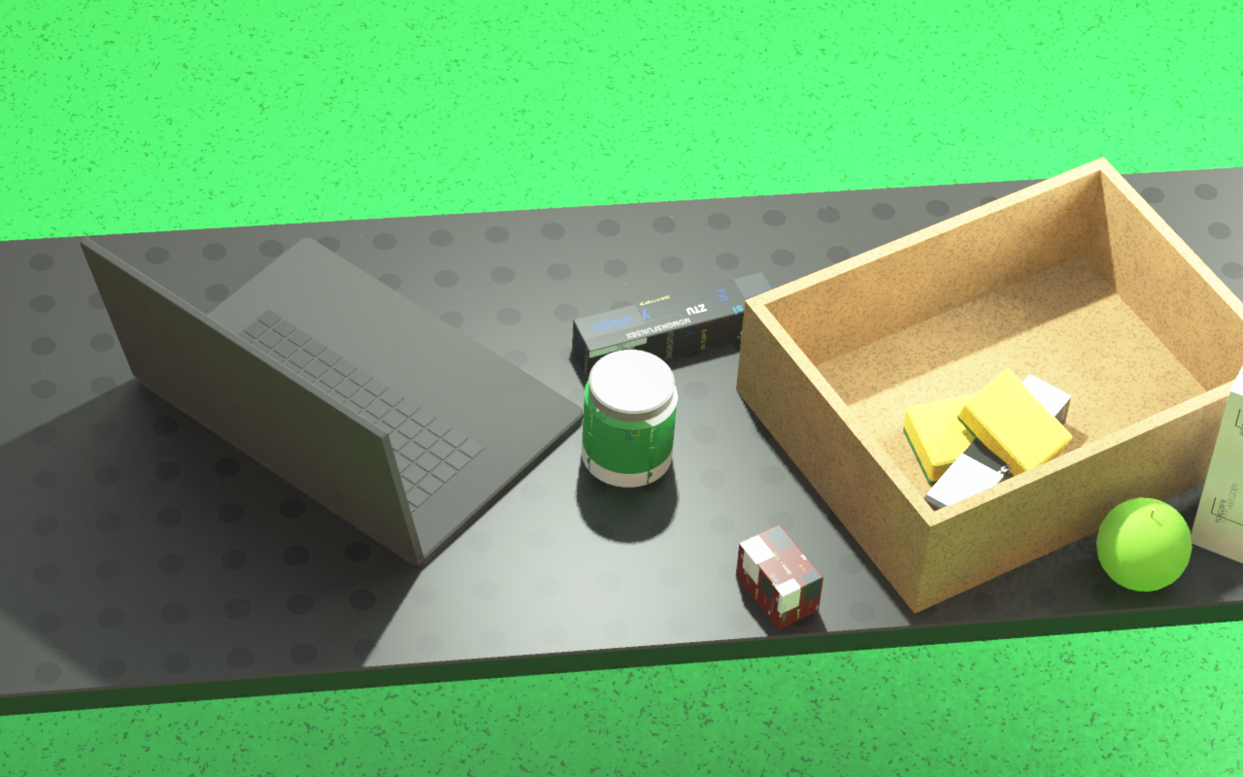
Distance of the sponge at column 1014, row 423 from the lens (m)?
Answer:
Estimated at 2.9 meters.
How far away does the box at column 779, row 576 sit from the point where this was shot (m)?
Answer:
2.8 meters, roughly.
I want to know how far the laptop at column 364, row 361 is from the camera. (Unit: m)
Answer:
Roughly 3.0 meters.
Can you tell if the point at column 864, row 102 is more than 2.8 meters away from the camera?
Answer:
Yes.
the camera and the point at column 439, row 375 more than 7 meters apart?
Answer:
No.
